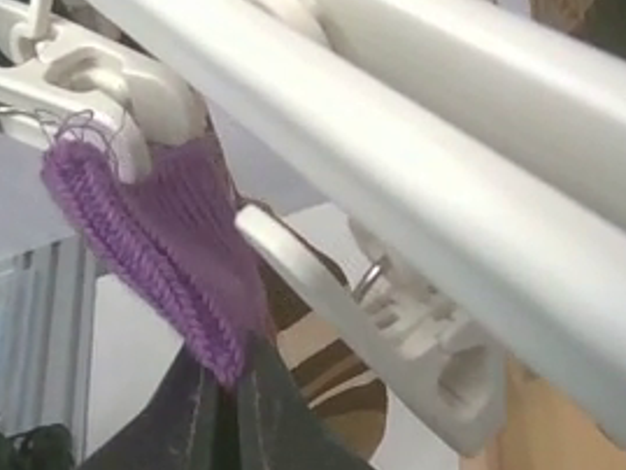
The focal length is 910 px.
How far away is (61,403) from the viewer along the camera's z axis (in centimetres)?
71.2

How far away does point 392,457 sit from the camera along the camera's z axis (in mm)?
585

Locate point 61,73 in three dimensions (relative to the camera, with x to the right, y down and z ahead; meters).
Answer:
(-0.041, -0.027, 0.146)

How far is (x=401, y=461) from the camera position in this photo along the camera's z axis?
58.0 centimetres

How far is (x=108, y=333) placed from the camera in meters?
0.747

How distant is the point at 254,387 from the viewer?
12.4cm

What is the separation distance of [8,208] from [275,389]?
743 mm

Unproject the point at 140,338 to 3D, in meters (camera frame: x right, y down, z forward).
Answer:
(-0.140, 0.082, 0.731)

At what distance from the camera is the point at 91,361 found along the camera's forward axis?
0.731m

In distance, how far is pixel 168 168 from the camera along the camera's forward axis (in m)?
0.127

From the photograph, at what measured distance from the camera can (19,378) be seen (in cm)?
74.4

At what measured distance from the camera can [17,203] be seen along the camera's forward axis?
810 millimetres

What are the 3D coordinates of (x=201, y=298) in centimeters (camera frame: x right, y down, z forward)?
(-1.5, 0.8, 12.1)
